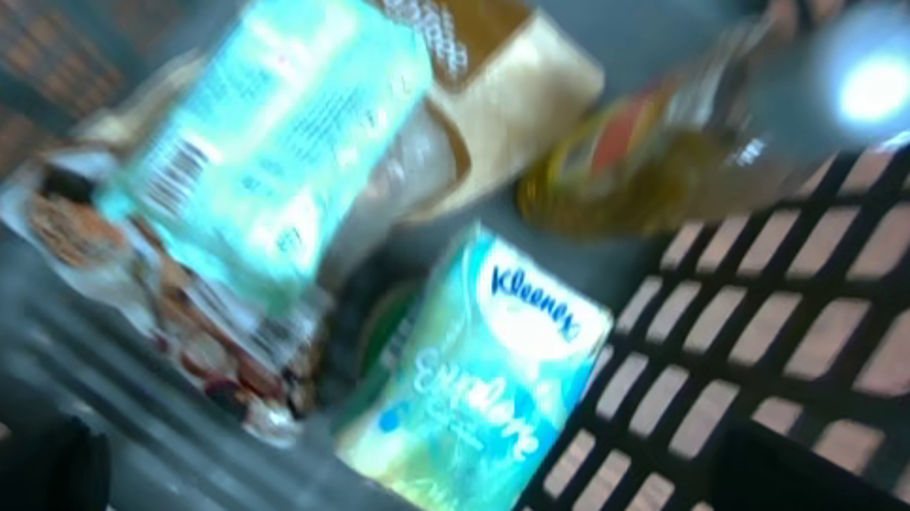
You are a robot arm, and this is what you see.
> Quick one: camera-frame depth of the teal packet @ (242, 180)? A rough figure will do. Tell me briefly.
About 22 centimetres.
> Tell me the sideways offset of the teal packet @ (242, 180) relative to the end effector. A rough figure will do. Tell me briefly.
Just about 5 centimetres left.
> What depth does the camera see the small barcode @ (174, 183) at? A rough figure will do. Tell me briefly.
21 centimetres from the camera.
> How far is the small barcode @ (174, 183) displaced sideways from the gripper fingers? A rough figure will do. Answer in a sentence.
It's 7 centimetres left.
